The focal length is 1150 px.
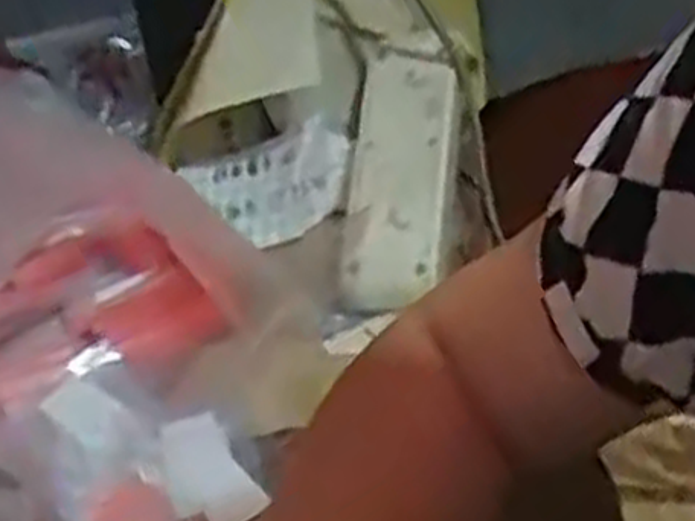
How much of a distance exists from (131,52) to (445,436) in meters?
0.51

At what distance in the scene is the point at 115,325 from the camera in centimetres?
68.2

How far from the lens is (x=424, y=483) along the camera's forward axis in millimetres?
392

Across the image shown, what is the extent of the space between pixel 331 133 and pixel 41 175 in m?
0.20

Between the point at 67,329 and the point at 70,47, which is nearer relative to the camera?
the point at 67,329

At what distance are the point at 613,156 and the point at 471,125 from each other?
16.67 inches

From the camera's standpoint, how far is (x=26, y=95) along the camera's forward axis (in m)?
0.81

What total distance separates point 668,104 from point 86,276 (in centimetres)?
44.4

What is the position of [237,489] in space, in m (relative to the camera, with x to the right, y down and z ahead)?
(-0.057, 0.117, 0.590)

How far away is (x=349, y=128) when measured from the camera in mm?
772

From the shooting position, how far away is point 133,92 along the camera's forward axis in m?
0.85

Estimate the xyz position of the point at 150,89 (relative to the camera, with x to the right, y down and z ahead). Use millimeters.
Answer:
(-145, -126, 846)

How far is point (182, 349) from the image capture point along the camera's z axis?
0.69 metres

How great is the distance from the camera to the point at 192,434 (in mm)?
624

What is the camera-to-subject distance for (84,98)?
0.86 meters

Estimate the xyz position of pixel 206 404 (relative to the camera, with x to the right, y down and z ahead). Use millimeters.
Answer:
(-79, 81, 645)

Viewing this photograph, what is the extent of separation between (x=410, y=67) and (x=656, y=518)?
368 mm

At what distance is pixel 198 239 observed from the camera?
0.77 metres

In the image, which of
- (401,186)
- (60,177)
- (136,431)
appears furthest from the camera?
(60,177)

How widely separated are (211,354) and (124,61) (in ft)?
0.87

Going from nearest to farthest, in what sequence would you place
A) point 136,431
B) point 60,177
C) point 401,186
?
point 136,431, point 401,186, point 60,177

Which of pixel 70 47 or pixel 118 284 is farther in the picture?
pixel 70 47

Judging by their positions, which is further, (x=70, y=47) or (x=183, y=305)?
(x=70, y=47)
